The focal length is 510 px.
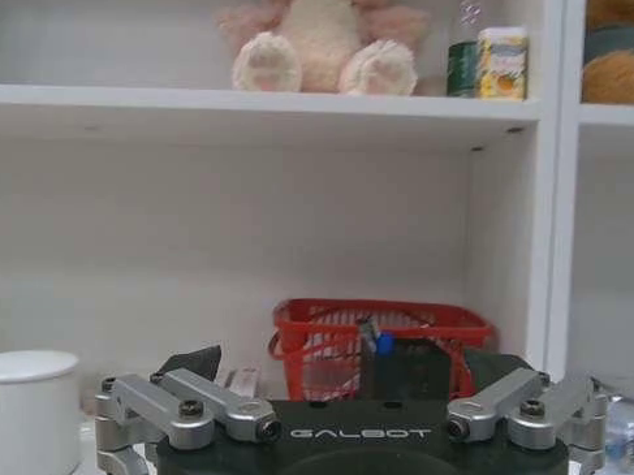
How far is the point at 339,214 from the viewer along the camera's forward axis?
724 millimetres

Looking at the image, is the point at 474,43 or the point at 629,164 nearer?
the point at 474,43

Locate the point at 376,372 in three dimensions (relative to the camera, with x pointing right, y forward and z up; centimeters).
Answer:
(5.4, 45.5, -12.1)

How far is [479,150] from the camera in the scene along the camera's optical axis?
2.202 ft

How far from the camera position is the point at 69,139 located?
2.336ft

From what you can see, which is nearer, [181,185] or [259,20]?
[259,20]

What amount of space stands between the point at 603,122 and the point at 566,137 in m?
0.037

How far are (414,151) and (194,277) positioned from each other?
1.172 ft

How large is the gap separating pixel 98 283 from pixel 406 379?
0.489m

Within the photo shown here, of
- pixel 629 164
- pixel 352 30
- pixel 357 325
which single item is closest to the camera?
pixel 357 325

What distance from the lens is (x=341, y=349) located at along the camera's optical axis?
542 millimetres

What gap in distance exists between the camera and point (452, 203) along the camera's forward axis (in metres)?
0.720

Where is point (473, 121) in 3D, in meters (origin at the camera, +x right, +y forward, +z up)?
(0.152, 0.494, 0.113)

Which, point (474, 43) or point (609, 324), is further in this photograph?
point (609, 324)

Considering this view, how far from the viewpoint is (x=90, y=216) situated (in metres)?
0.733

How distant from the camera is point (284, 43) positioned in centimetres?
49.5

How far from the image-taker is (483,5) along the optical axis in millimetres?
575

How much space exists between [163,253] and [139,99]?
29.5 centimetres

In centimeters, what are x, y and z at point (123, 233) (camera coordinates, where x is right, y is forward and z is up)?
(-27.9, 73.2, 0.5)

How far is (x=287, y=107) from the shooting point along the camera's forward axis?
48.1 cm

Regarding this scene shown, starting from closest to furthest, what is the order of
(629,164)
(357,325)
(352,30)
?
(357,325) < (352,30) < (629,164)

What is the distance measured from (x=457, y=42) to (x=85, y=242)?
56.7cm

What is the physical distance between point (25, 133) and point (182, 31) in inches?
10.00
